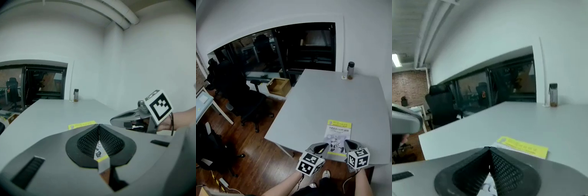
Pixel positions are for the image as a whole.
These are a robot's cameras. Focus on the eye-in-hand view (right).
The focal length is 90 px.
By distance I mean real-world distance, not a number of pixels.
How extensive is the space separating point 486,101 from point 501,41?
120.8 centimetres

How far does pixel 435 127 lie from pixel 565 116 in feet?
5.42

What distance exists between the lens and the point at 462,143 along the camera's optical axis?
0.35 metres

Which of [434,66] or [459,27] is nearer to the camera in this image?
[459,27]

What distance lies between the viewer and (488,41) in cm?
113.9

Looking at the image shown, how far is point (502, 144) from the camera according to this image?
0.955 feet

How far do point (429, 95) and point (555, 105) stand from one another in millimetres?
1766

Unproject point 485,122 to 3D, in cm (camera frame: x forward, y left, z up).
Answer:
(55.9, 2.8, -16.1)

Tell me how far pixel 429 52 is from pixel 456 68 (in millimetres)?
1930

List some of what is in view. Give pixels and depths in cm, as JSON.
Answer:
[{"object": "book", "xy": [523, 146], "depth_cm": 26.0}]

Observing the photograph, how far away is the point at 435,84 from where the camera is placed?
3.15 metres

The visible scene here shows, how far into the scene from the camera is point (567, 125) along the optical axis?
329mm

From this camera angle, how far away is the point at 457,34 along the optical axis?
161.1 cm

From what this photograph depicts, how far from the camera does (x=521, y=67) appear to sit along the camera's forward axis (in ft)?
4.12

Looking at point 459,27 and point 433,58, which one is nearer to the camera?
point 459,27

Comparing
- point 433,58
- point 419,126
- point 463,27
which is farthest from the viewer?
point 433,58

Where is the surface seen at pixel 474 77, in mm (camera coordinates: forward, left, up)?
(1995, 353, 491)

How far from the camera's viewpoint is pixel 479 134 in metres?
0.42
